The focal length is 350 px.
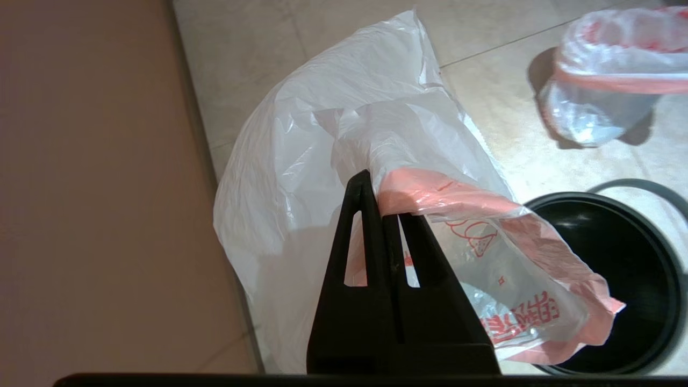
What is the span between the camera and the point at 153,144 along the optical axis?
2.091 feet

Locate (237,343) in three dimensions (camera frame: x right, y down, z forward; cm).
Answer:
(-20.6, 29.4, 70.9)

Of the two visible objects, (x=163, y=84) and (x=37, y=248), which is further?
(x=163, y=84)

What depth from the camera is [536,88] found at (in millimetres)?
792

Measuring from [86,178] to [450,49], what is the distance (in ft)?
2.526

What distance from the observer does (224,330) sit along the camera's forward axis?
0.674 meters

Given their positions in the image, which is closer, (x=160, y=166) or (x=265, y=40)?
(x=160, y=166)

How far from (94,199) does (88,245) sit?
68 millimetres

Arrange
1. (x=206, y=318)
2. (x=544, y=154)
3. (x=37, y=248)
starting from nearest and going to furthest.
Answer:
1. (x=37, y=248)
2. (x=206, y=318)
3. (x=544, y=154)

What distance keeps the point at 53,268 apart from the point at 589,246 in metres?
0.736

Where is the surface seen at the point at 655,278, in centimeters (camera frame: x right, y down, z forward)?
(44.1, 11.4, 48.6)

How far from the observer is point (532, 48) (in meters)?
0.808

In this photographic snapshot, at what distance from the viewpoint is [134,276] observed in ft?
1.574

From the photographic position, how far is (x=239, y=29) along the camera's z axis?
2.972ft

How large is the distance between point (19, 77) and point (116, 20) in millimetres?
319

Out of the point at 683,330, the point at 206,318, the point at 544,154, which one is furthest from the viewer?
the point at 544,154

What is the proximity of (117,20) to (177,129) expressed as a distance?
0.711 ft

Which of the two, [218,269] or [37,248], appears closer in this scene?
[37,248]

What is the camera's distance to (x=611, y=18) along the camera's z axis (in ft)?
2.085

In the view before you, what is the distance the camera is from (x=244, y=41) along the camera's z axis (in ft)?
2.951

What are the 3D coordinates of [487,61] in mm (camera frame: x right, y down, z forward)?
(343, -316, 815)

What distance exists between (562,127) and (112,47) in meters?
0.882

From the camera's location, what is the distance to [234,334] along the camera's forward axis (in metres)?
0.706
